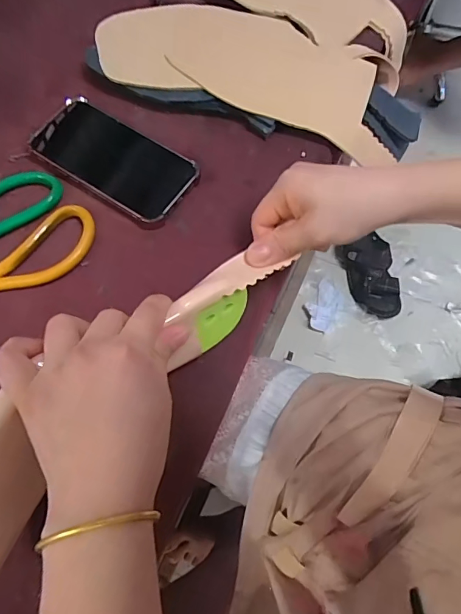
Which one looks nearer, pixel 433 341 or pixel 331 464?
pixel 331 464

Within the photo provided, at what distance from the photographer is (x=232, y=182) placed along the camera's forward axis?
39.8 centimetres

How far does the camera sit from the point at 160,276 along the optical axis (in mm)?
362

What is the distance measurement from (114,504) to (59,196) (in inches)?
11.14

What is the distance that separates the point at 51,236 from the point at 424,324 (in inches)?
37.42

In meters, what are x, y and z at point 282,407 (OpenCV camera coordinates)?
(0.046, 0.089, 0.385)

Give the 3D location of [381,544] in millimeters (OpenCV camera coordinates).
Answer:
(111, 174, 319)

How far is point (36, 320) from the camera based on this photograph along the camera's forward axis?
34.6 centimetres

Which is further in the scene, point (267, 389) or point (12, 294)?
point (267, 389)

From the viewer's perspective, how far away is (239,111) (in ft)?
1.34

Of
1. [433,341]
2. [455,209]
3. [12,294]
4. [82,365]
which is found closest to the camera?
[82,365]

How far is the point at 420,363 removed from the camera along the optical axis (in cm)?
103.7

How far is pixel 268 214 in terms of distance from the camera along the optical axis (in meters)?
0.33

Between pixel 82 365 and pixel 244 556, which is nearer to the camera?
pixel 82 365

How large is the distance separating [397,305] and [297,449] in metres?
0.81

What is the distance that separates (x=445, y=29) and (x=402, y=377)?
1.03 m

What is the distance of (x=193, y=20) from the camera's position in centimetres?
44.8

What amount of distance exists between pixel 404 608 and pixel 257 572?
7.06 inches

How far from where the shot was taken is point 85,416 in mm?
221

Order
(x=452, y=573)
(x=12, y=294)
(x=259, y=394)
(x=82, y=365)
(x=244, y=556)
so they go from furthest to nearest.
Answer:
(x=244, y=556), (x=259, y=394), (x=12, y=294), (x=452, y=573), (x=82, y=365)

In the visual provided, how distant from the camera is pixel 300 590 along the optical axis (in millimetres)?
358

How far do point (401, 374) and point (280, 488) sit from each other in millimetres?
764

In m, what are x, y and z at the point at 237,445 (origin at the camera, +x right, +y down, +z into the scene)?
(0.006, 0.121, 0.377)
